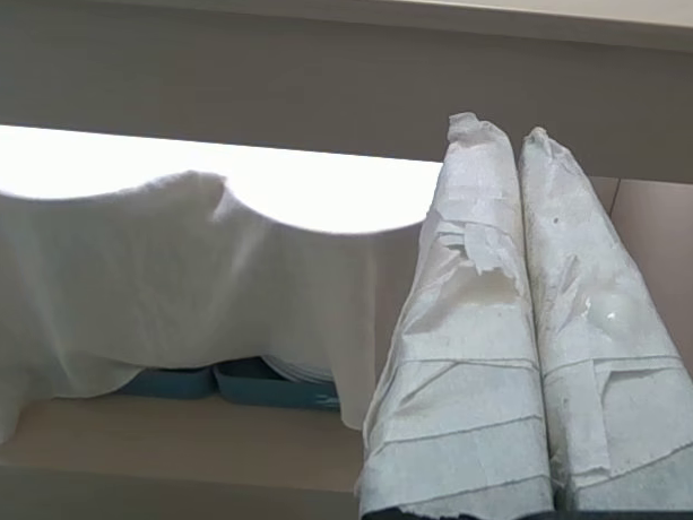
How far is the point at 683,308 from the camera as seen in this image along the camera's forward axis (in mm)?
587

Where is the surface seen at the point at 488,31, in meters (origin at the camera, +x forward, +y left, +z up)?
(0.362, -0.073, 0.118)

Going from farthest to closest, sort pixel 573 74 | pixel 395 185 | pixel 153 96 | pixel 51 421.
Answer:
1. pixel 51 421
2. pixel 395 185
3. pixel 153 96
4. pixel 573 74

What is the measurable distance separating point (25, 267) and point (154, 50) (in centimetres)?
35.4

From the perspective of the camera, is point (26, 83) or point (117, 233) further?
point (117, 233)

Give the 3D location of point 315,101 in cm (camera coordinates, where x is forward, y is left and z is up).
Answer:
(41.7, 1.7, 9.1)

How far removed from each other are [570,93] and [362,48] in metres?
0.117

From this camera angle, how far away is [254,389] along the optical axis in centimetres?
77.1

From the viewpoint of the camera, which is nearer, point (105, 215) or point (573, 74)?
point (573, 74)

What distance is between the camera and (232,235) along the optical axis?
0.646 meters

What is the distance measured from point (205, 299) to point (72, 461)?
215mm

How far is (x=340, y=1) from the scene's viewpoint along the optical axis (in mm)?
365

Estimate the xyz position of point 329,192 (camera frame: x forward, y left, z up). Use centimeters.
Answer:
(63.3, 1.4, 5.8)

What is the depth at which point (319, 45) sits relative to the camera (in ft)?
1.279

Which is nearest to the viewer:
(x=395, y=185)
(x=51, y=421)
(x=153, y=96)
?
(x=153, y=96)

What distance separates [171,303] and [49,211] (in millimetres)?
130

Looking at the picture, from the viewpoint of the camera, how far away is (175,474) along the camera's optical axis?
736 millimetres

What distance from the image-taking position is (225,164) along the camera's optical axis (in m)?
0.651

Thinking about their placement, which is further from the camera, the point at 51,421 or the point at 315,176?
the point at 51,421

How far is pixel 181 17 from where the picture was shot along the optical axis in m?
0.391

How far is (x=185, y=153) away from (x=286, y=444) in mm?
303

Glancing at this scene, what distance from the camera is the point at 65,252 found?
67.9 centimetres

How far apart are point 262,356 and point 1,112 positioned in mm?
365
